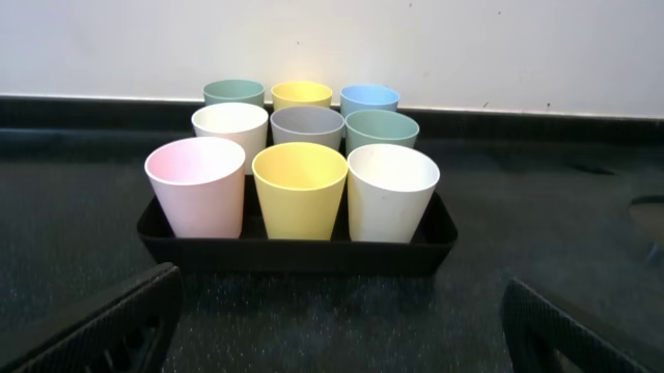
[request] Not the length, the width: how wide is the white cup @ (395, 174)?
Options: 0.064 m | 0.045 m
[reply] 0.064 m
[request] Set the gripper width for the pink cup @ (194, 167): how wide is it?
Options: 0.067 m | 0.188 m | 0.112 m
[reply] 0.067 m
[request] Could a parallel gripper set to 0.038 m close around the yellow cup @ (301, 169)?
Options: Yes | No
[reply] No
[request] Can you see whether the pink cup @ (194, 167) or the green cup @ (375, 125) is farther from the camera?
Options: the pink cup | the green cup
[reply] the green cup
